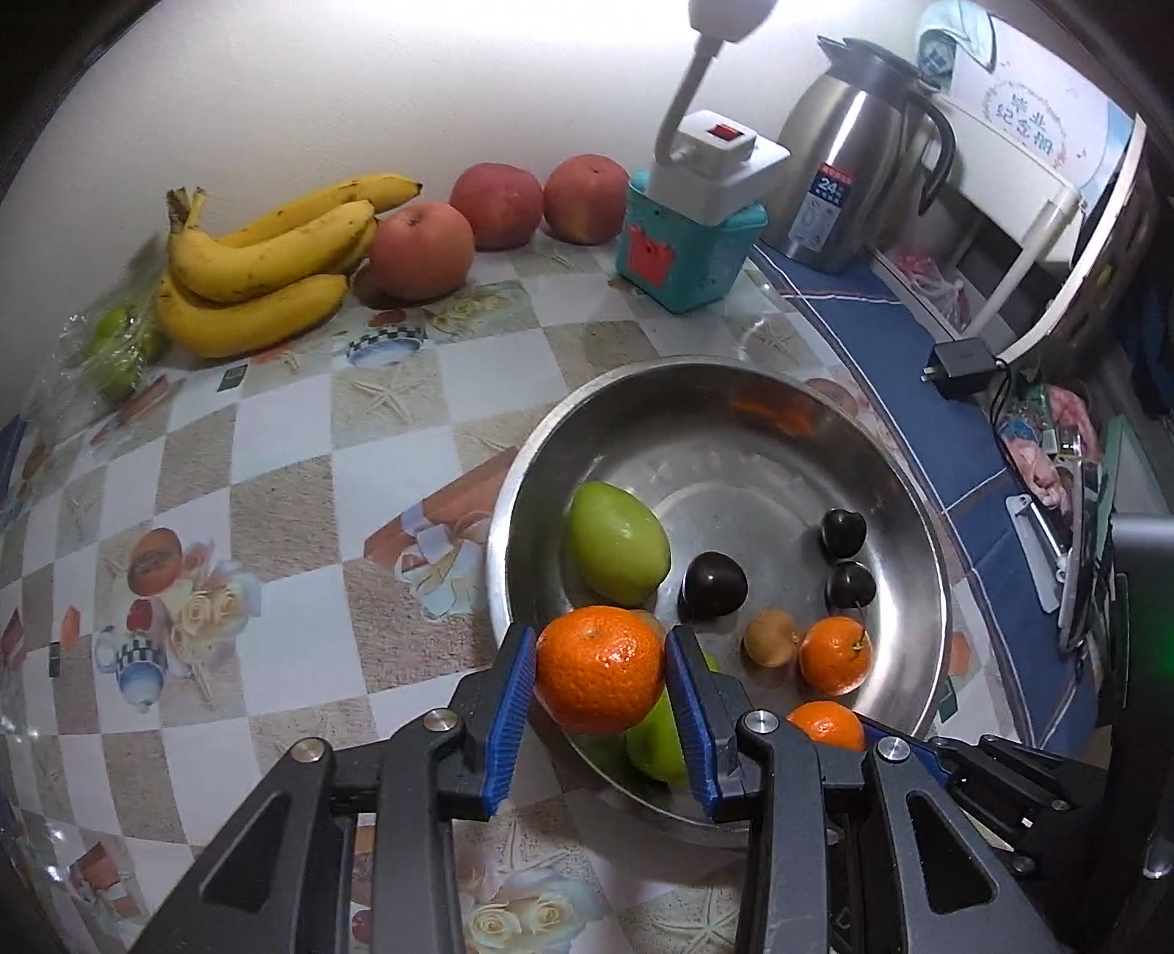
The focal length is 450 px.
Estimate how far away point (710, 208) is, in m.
0.202
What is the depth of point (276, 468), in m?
0.197
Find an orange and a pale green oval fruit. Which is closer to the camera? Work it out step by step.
Orange: pixel (601, 660), depth ≈ 11.3 cm
Pale green oval fruit: pixel (617, 538), depth ≈ 17.6 cm
Comparison: 11.3 < 17.6
Answer: orange
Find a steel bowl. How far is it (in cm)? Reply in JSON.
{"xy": [739, 459], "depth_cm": 24.1}
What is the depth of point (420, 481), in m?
0.208
